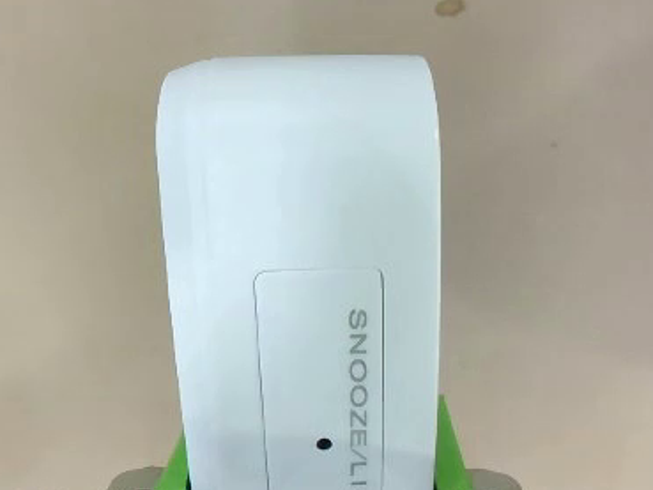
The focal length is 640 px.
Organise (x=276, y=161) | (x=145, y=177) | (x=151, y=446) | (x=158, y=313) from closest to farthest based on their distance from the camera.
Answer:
1. (x=276, y=161)
2. (x=145, y=177)
3. (x=158, y=313)
4. (x=151, y=446)

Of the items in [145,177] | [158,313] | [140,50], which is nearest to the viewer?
[140,50]

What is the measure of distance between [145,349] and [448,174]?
219 mm

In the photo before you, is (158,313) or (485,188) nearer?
(485,188)

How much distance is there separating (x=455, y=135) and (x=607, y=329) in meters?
0.164

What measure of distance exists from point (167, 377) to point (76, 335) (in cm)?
6.7

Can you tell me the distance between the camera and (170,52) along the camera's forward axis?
0.346 metres

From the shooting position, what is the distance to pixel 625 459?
421 millimetres

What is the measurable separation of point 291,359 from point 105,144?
0.298 m

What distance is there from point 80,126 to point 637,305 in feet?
1.201

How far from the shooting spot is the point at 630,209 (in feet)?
1.204

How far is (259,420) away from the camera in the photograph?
0.345 ft

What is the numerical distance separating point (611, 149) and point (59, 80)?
331mm

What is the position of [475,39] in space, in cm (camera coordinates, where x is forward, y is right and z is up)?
(34.1, 8.4, 11.4)

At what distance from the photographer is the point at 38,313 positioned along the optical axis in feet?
1.301

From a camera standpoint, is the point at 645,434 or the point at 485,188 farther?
the point at 645,434

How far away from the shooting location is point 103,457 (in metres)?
0.429

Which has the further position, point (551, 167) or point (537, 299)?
point (537, 299)

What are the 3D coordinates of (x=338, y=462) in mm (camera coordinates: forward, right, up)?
(107, 2, -38)

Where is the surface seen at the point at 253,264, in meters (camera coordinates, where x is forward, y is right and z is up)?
(0.101, -0.011, -0.003)

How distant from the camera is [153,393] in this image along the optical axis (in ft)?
1.348

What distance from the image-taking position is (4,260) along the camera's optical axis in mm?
386

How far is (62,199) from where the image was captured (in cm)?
37.3
